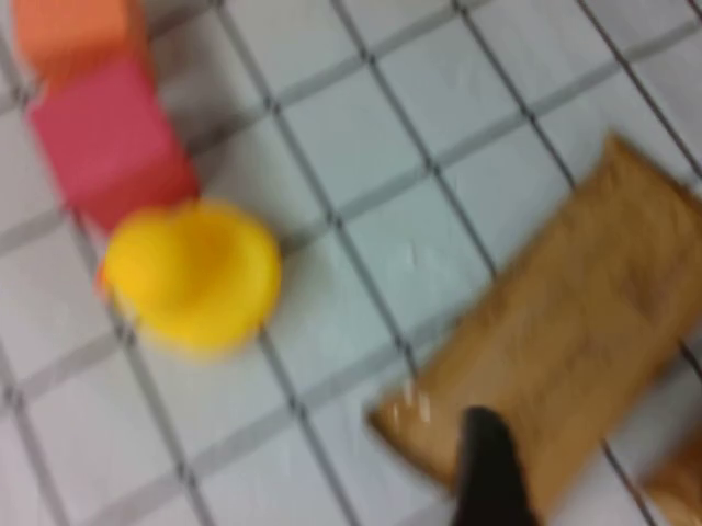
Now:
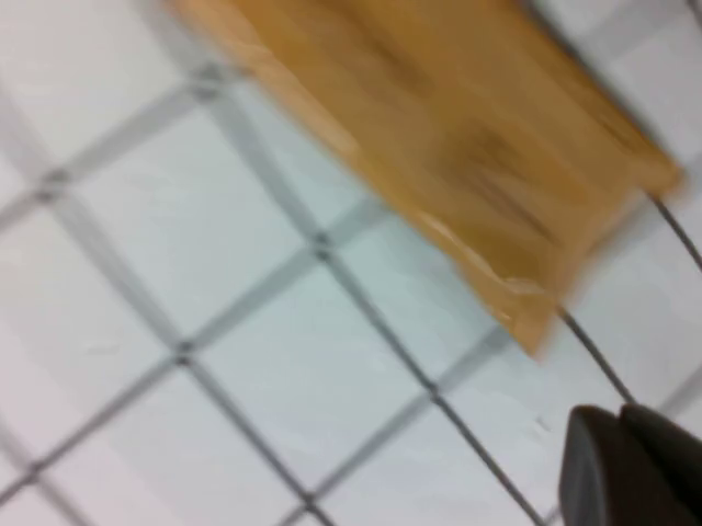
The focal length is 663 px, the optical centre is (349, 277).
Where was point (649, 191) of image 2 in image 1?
out of view
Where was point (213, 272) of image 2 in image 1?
out of view
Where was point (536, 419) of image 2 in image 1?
out of view
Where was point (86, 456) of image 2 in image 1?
out of view
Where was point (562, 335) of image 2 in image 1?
out of view
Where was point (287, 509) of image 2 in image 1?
out of view
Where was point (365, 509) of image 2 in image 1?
out of view
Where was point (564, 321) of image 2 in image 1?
out of view
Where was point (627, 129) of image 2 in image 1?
out of view
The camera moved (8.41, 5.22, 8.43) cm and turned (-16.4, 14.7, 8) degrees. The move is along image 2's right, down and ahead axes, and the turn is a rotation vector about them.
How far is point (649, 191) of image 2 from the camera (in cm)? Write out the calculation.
In image 1: out of view, so can't triangulate
Depth by eye ≈ 18.2 cm
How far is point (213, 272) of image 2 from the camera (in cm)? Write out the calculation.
In image 1: out of view, so can't triangulate
Depth by eye ≈ 16.1 cm
